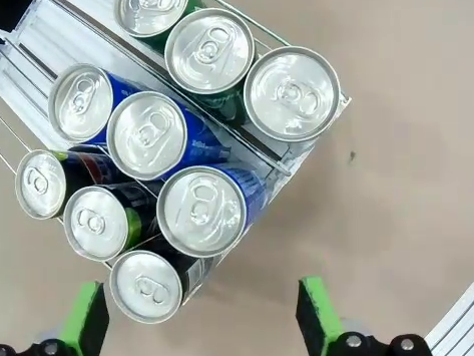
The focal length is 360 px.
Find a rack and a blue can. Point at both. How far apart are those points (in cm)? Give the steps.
Rack: at (278, 160), depth ≈ 32.2 cm
Blue can: at (157, 137), depth ≈ 20.6 cm
Offset across the image ≈ 9.4 cm
Depth offset = 32.2 - 20.6 = 11.6 cm
Straight-line distance = √(offset across the image² + depth offset²) = √(9.4² + 11.6²) = 14.9 cm
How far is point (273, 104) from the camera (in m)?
0.188
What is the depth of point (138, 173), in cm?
20.9
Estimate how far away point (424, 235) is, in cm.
29.3
